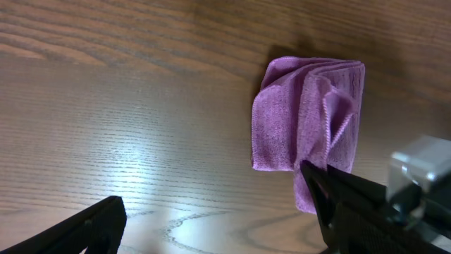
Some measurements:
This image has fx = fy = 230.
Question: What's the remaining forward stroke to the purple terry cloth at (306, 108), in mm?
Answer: around 148 mm

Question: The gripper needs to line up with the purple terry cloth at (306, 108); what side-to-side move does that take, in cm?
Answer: right 8.1 cm

